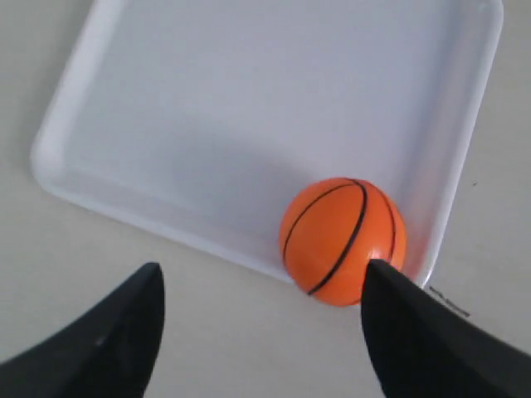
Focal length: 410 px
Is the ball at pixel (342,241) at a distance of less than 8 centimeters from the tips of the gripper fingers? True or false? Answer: true
